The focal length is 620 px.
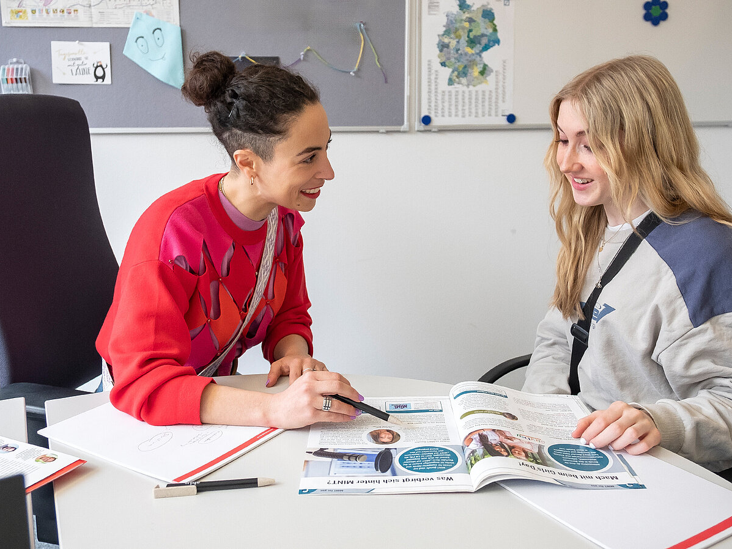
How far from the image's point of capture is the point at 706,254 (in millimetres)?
1073

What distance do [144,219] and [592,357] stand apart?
0.91m

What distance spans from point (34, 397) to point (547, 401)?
2.97ft

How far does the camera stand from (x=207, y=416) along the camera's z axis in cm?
95

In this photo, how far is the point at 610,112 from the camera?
3.80 feet

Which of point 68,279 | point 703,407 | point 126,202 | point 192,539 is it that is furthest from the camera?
point 126,202

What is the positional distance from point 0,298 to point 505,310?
5.43 ft

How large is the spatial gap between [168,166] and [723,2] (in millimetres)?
1987

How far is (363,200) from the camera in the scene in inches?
84.4

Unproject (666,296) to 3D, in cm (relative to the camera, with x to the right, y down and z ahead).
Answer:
(53, 4, 109)

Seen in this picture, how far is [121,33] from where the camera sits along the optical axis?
1921mm

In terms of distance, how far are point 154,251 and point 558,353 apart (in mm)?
894

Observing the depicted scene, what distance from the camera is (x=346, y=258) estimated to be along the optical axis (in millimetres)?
2183

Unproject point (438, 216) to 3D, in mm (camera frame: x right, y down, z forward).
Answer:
(256, -208, 2198)

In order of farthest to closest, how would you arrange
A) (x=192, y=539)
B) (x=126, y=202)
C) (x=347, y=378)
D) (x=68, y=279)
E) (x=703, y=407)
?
(x=126, y=202) → (x=68, y=279) → (x=347, y=378) → (x=703, y=407) → (x=192, y=539)

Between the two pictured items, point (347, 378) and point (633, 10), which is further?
point (633, 10)

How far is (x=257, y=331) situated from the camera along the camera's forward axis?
1.38m

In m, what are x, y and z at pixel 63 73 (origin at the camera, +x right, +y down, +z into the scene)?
(-0.95, -0.63, 1.92)

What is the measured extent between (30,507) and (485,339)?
1.89 m

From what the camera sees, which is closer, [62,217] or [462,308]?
[62,217]

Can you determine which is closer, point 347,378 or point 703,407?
point 703,407

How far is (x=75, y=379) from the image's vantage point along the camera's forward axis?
1453 millimetres

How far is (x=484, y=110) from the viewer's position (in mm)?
2122
